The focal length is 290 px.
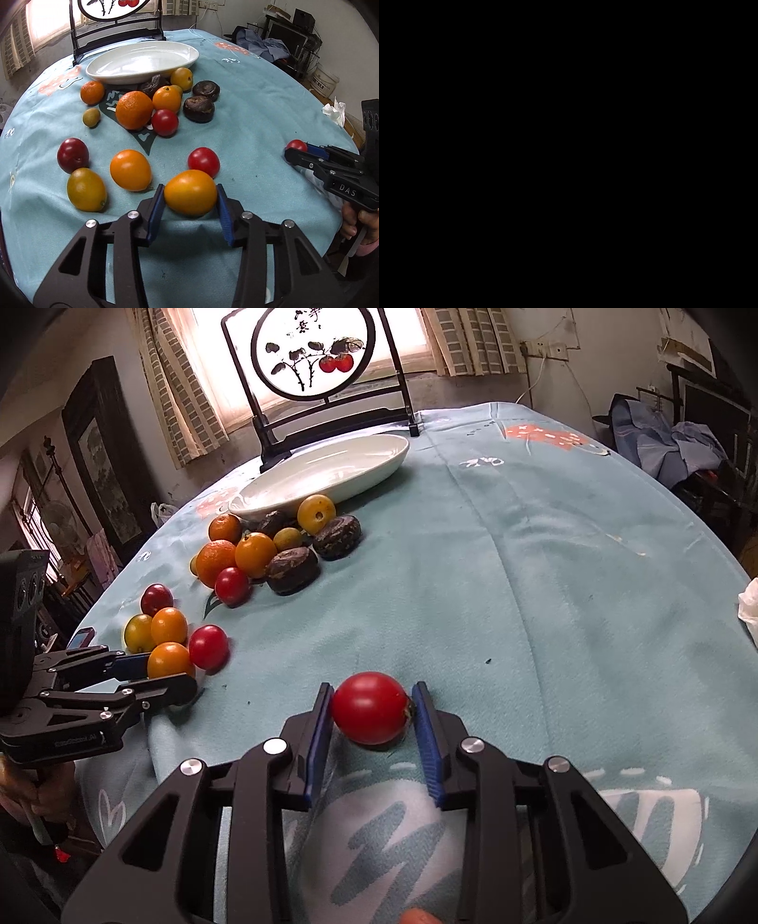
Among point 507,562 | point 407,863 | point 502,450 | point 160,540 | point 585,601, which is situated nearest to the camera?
point 407,863

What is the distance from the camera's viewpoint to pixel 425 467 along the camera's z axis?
1.042 ft

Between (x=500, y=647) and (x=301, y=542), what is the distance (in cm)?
19.6

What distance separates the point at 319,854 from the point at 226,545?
0.246m

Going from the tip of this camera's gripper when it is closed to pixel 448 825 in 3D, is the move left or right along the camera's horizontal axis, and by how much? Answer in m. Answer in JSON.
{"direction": "right", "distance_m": 0.022}

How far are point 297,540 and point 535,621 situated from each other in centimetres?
20.3

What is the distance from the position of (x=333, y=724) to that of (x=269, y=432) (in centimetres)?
71.7

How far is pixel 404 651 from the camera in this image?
144 millimetres

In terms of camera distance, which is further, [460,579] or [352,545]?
[352,545]

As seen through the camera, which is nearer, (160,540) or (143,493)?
(160,540)

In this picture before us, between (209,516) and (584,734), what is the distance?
0.567 metres

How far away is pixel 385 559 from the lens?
203 millimetres

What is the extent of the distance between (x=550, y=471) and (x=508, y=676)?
0.249 metres

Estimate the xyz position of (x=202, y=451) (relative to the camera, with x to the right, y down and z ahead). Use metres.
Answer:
(-0.800, -0.771, 1.014)

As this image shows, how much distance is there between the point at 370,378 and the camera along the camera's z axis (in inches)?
35.00

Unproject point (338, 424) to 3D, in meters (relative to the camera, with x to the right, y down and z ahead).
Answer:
(-0.081, -0.430, 0.544)

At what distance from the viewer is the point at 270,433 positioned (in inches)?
23.04

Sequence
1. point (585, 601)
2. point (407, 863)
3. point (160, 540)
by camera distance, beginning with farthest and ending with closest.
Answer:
point (160, 540)
point (585, 601)
point (407, 863)

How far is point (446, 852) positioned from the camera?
0.217 feet

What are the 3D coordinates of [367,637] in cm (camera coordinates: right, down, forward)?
(-0.4, 1.1, 15.8)

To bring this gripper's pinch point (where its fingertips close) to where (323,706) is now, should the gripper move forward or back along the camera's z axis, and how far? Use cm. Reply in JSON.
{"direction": "back", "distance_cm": 2.6}

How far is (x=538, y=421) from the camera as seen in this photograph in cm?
38.2

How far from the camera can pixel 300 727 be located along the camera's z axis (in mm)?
91

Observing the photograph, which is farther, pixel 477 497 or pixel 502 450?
pixel 502 450

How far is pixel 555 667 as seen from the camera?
0.367ft

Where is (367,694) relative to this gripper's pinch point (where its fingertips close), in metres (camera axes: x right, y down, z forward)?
(-0.004, -0.008, -0.025)

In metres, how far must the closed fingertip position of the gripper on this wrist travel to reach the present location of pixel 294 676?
0.050
